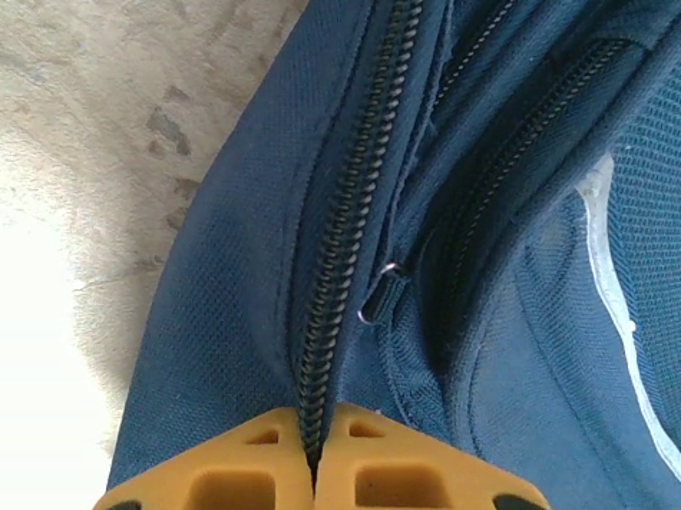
distance camera to the surface at (341, 115)	82 millimeters
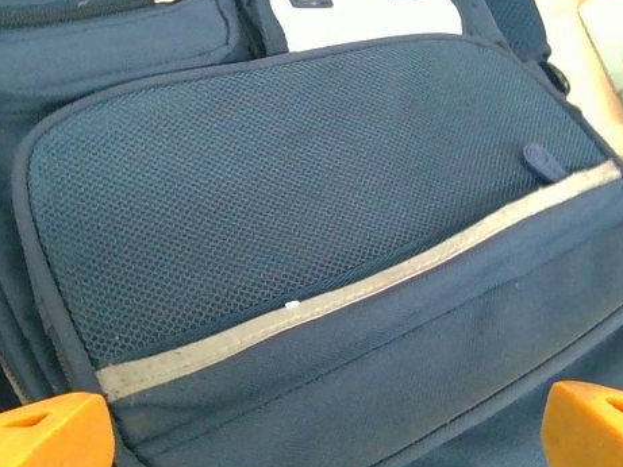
distance camera to the surface at (261, 293)	176 millimeters
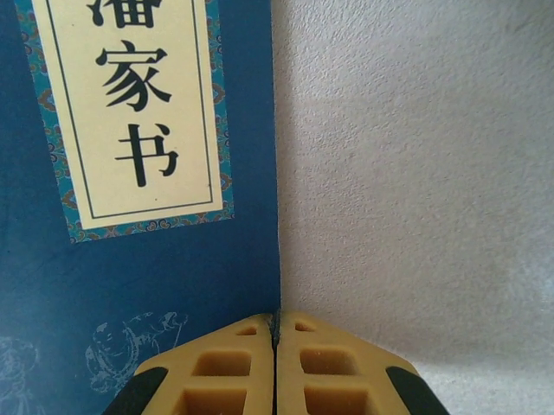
distance camera to the surface at (406, 14)	66 millimeters
